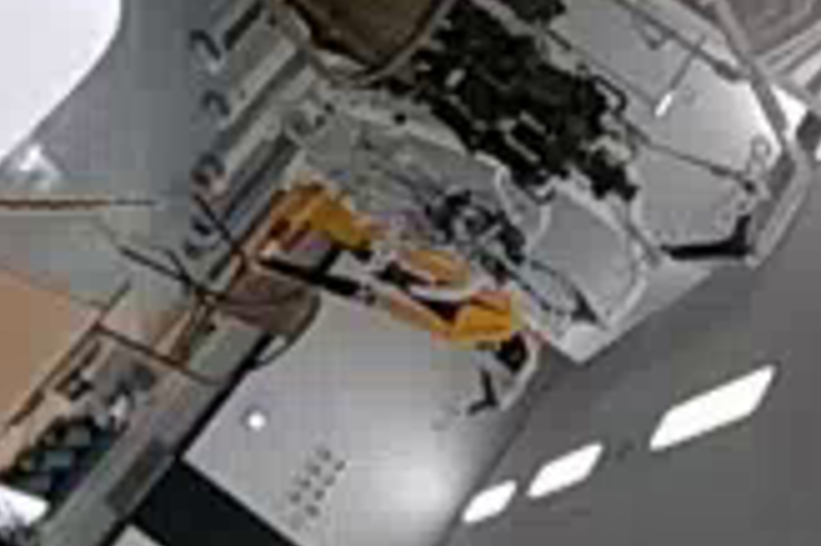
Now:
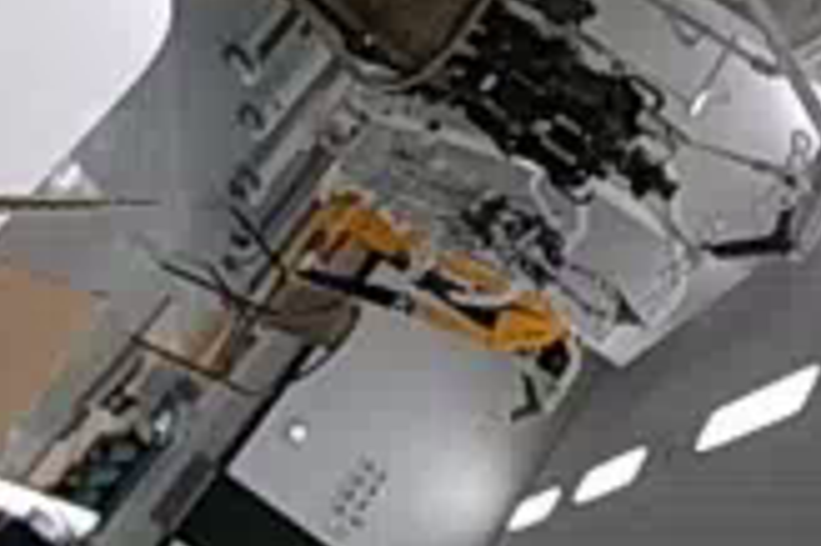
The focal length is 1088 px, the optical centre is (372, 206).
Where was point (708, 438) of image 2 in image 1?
[663, 436]
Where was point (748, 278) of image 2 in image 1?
[706, 279]
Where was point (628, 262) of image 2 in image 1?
[588, 262]
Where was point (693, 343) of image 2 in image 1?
[652, 342]
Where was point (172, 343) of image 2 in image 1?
[130, 329]
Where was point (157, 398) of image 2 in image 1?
[113, 383]
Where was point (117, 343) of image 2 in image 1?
[74, 327]
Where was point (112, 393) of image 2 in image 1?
[68, 378]
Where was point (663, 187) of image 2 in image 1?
[624, 188]
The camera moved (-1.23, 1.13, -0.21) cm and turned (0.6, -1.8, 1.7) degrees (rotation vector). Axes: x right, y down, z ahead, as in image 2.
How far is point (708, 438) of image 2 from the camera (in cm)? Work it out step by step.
Match in image 1: (663, 436)
Lens distortion: small
Without the rotation = (663, 436) rotated by (-0.6, 1.8, -1.7) degrees = (708, 441)
Disparity in y = 441 - 438 = 3 px, too small to triangulate
Depth ≈ 621.2 cm
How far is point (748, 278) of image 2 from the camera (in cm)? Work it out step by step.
Match in image 1: (706, 279)
Lens distortion: small
Without the rotation = (706, 279) rotated by (-0.6, 1.8, -1.7) degrees = (746, 281)
Disparity in y = 281 - 278 = 3 px, too small to triangulate
Depth ≈ 740.0 cm
